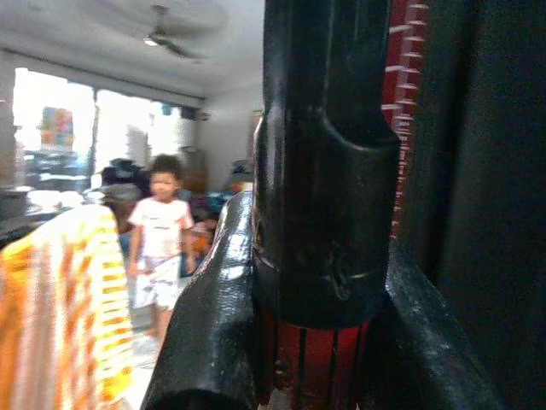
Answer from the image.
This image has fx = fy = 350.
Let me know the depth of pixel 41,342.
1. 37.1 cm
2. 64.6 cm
2.
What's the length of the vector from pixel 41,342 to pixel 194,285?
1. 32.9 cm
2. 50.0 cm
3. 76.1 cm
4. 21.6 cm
3.
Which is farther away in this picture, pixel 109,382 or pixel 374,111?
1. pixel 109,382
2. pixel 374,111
1.
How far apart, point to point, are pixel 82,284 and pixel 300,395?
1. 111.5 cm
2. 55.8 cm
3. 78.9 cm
3.
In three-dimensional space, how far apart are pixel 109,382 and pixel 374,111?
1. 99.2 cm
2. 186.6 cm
1.
